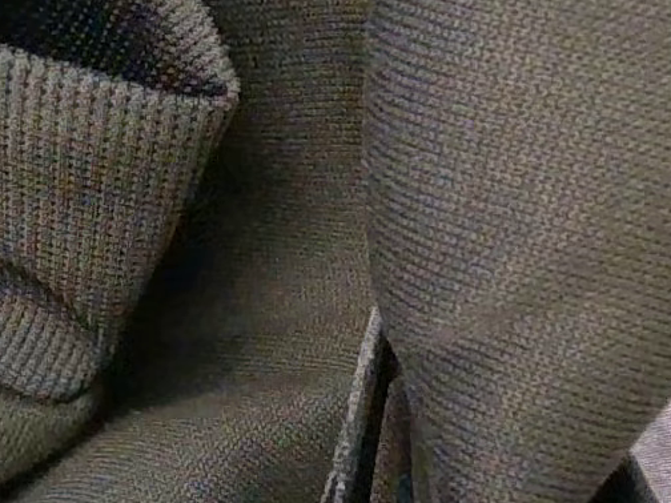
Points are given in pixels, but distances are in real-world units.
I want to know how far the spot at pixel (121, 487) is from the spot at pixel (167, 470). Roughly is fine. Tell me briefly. About 7 millimeters, straight-line.
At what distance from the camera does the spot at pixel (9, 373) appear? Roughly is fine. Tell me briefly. 127 millimeters, roughly.
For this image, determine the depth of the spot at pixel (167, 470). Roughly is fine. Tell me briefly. About 120 millimeters from the camera.
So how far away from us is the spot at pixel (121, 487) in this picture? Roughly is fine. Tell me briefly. I'd say 120 millimeters.
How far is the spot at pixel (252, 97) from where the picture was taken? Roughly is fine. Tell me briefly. Close to 120 millimeters.
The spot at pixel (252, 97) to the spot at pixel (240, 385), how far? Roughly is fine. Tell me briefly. Straight line: 41 millimeters.
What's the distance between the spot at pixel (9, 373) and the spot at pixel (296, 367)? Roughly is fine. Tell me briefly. Somewhere around 42 millimeters.
